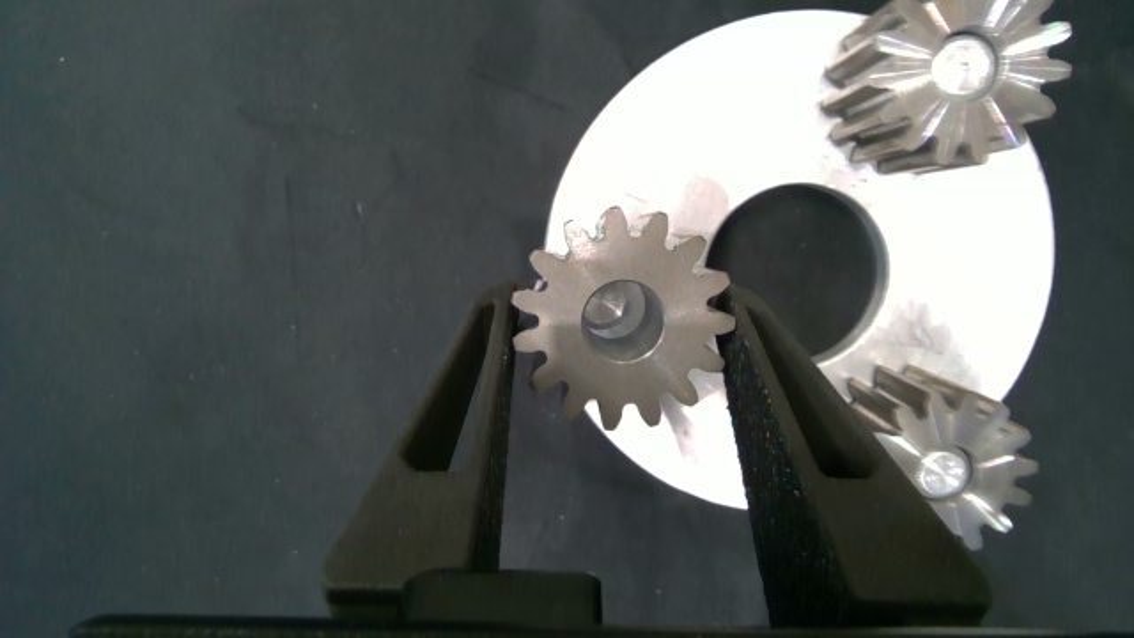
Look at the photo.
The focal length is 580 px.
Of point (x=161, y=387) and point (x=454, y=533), point (x=454, y=533) is higher.
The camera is 16.8 centimetres above the work surface.
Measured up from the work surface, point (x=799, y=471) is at 9.4 centimetres.
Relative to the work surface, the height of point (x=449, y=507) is 10.2 centimetres.
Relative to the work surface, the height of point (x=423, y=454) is 9.1 centimetres.
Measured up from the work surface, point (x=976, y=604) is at 11.0 centimetres.
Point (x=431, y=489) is 10.0 centimetres above the work surface.
